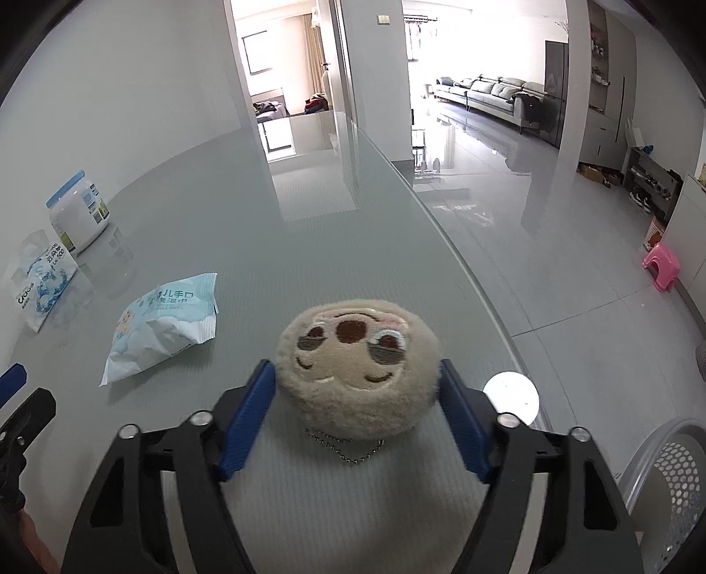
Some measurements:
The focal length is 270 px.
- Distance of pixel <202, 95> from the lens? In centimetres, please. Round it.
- 127 centimeters.
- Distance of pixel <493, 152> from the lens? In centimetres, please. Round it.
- 232 centimeters.
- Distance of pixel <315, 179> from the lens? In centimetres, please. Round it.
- 32 centimeters.
